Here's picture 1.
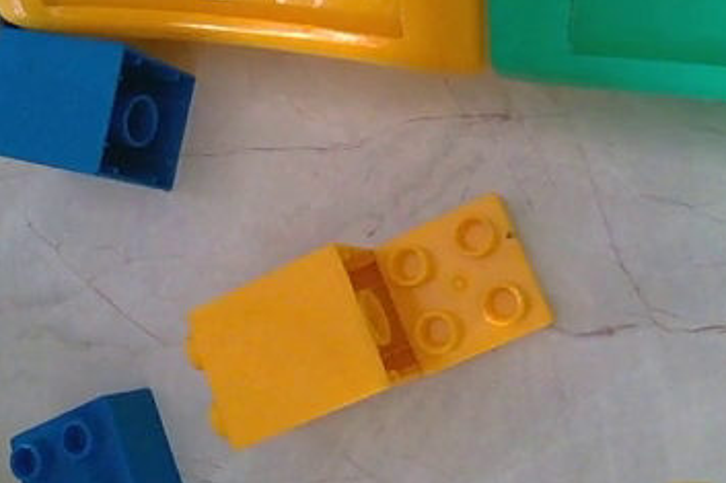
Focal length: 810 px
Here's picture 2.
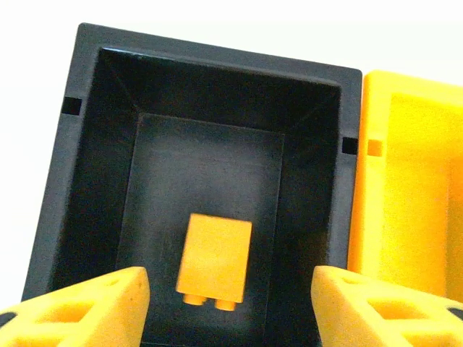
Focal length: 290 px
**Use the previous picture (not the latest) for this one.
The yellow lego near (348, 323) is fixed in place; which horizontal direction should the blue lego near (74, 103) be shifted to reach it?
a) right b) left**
a) right

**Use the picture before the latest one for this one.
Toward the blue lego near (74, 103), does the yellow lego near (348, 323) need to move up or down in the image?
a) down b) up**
b) up

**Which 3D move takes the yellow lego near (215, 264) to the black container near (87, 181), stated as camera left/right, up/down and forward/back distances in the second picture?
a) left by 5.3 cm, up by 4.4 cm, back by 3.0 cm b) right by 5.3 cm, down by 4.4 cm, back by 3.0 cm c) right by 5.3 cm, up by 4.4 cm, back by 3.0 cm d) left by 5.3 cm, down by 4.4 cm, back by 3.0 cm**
a) left by 5.3 cm, up by 4.4 cm, back by 3.0 cm

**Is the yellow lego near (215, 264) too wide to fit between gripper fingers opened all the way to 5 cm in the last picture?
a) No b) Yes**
a) No

